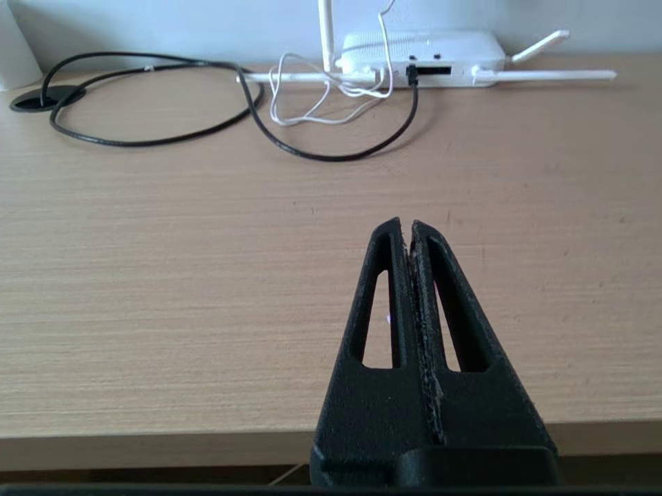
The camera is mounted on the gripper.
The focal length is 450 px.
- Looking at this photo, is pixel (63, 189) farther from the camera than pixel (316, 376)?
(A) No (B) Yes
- (B)
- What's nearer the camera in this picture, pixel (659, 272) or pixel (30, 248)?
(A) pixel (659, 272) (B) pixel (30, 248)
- (A)
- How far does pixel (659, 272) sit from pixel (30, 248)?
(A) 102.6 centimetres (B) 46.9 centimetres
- (B)
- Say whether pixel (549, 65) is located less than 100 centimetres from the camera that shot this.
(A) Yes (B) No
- (A)
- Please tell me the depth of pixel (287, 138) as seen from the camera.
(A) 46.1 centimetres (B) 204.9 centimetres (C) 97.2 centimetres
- (A)
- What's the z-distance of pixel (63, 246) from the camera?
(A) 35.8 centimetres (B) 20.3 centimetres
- (A)
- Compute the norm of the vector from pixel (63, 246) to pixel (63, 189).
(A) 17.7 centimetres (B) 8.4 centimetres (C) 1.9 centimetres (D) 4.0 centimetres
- (B)
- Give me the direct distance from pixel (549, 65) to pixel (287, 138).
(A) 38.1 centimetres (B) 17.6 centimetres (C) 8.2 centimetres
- (A)
